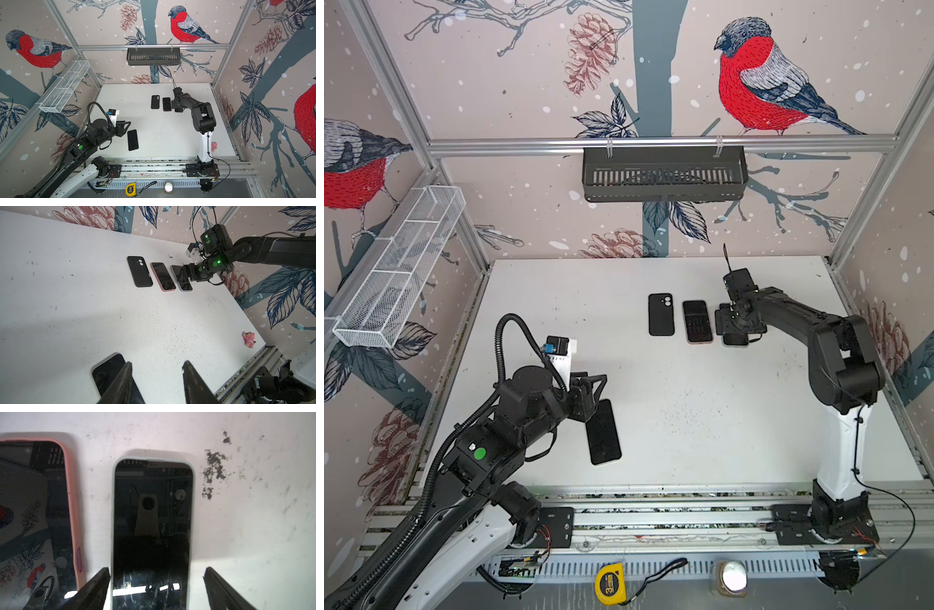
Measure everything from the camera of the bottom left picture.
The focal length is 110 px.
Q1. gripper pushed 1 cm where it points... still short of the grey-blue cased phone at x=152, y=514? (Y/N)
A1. Y

